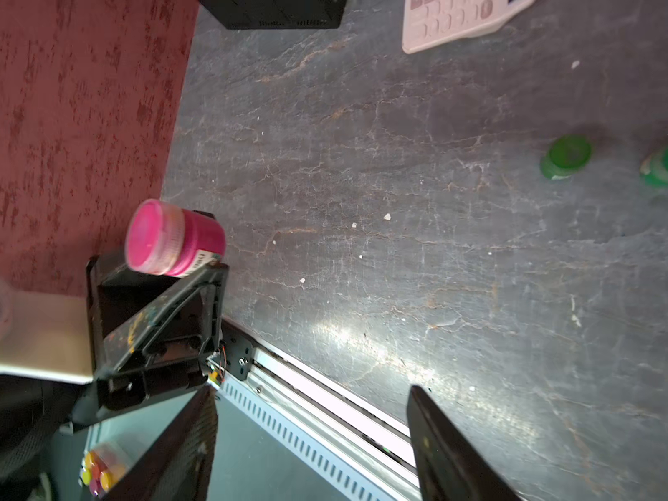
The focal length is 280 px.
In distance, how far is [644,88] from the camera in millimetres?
290

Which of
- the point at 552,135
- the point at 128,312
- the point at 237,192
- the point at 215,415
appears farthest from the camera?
the point at 237,192

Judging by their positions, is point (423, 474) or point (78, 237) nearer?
point (423, 474)

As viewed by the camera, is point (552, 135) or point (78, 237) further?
point (78, 237)

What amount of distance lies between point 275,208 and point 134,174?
1.252 feet

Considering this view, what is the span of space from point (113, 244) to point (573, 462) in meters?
0.819

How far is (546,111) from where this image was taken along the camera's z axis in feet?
1.051

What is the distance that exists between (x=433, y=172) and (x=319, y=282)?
0.213 m

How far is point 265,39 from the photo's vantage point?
0.484 m

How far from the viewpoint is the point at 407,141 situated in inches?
14.97

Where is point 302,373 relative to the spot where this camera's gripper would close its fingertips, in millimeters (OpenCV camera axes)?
(-44, 129, 342)

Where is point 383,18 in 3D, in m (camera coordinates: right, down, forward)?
(0.067, -0.306, 0.397)

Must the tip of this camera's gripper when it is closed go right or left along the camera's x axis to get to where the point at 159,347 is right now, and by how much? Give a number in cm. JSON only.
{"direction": "left", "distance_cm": 9.7}

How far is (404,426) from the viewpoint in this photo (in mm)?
374

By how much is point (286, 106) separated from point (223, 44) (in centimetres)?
21.6

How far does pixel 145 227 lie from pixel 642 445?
1.453 feet

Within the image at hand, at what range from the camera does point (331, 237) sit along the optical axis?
42.2 centimetres

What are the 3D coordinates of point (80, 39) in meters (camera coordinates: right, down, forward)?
(-0.451, -0.350, 0.457)

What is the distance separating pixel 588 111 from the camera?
30.6 centimetres

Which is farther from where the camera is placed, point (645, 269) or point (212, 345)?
point (645, 269)

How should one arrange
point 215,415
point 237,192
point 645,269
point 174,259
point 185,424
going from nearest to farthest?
point 185,424, point 215,415, point 174,259, point 645,269, point 237,192

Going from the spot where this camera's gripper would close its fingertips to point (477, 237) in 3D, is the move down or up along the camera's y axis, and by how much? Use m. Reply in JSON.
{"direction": "up", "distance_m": 0.063}

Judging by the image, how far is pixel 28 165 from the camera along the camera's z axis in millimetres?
441

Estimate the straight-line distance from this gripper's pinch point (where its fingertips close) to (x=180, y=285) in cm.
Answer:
9.3

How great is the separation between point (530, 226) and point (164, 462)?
36.9 centimetres

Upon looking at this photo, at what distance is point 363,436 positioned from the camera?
397mm

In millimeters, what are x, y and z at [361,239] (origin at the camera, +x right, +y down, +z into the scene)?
(37, -15, 403)
